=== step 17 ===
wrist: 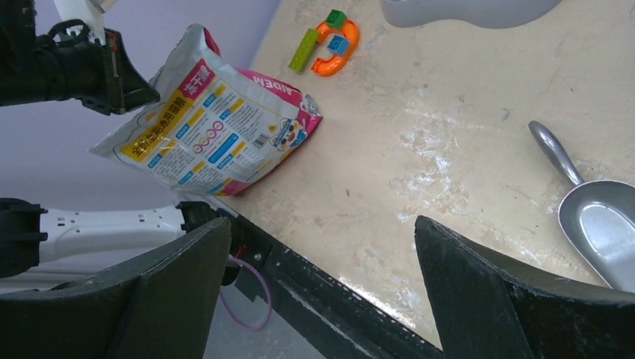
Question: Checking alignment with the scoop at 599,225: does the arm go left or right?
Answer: Right!

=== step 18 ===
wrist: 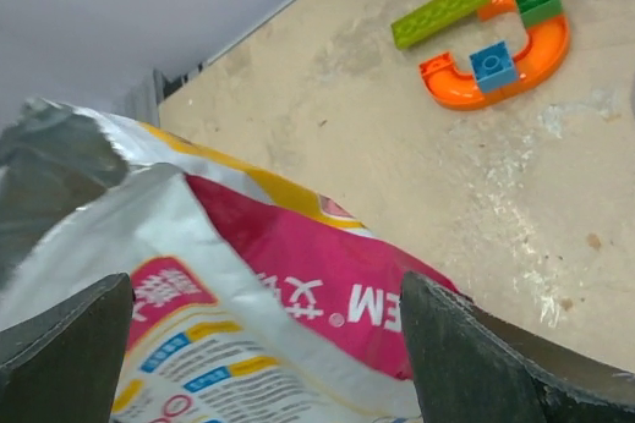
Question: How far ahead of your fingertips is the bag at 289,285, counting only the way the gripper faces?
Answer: About 6.3 cm.

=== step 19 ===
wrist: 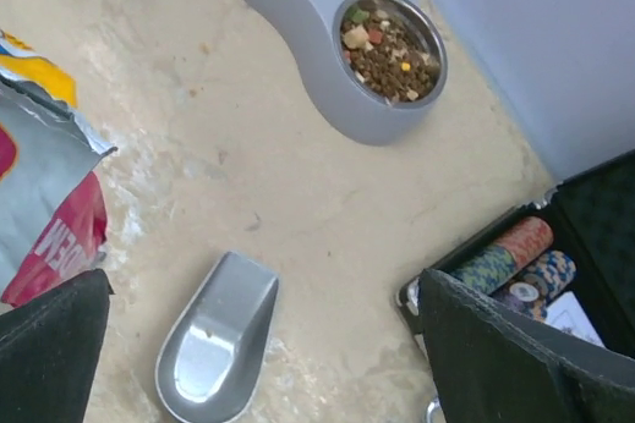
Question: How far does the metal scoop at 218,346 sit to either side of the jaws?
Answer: It's 3.9 cm left.

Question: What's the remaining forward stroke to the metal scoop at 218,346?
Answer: 14.7 cm.

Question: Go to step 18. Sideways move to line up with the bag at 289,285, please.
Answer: About 1.2 cm right.

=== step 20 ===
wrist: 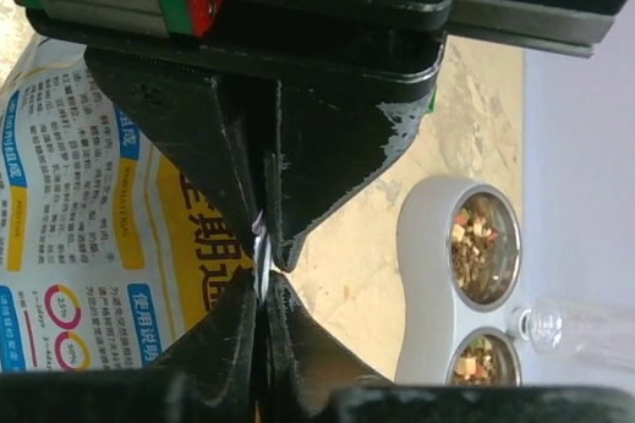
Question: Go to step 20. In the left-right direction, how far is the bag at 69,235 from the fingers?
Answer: About 7.1 cm left.

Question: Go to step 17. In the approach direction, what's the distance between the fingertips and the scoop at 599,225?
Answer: Close to 13.0 cm.

